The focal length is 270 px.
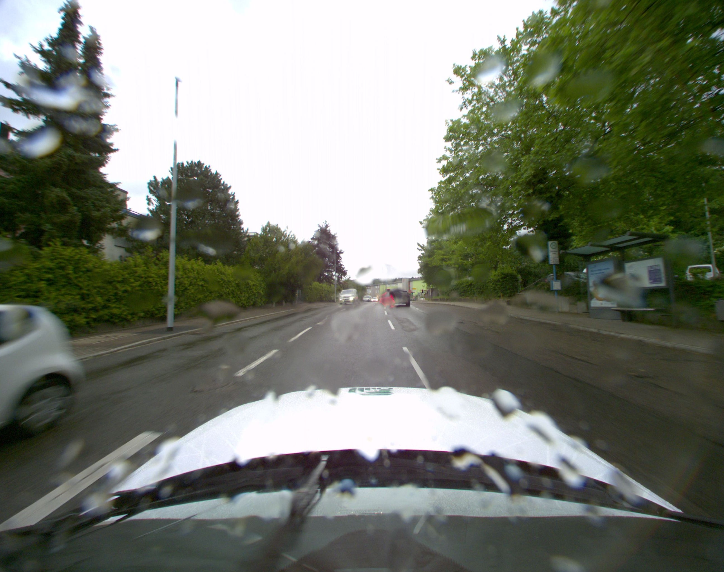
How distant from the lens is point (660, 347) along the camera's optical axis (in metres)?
6.56

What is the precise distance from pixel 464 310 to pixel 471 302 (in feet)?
23.7

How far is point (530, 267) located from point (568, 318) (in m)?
29.1

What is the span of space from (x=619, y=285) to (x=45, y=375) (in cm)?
1455

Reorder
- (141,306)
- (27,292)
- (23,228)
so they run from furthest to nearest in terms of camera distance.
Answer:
(141,306) > (23,228) > (27,292)

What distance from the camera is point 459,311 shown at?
17153 mm

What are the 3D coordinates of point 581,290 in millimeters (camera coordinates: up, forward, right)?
(-292, 12975, 10298)

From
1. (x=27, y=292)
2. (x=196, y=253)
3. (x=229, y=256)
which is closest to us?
(x=27, y=292)

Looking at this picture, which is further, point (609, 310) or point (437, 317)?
point (437, 317)

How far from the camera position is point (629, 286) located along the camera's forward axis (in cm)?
963

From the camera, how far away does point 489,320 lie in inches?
490

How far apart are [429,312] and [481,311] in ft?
10.9

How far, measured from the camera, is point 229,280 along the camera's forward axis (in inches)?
733

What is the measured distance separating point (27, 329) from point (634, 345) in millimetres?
11135

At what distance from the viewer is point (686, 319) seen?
8.17 metres

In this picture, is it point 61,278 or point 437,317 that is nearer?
point 61,278

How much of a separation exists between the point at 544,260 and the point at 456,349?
11.4m

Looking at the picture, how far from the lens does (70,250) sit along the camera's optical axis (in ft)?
29.1

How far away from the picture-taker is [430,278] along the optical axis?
213 feet

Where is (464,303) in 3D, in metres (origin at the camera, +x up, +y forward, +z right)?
(-1.65, 24.00, 8.64)

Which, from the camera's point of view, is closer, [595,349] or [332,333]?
[595,349]

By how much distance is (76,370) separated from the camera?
3373 mm

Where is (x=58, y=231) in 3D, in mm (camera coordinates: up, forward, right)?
(1914, 9923, -11298)
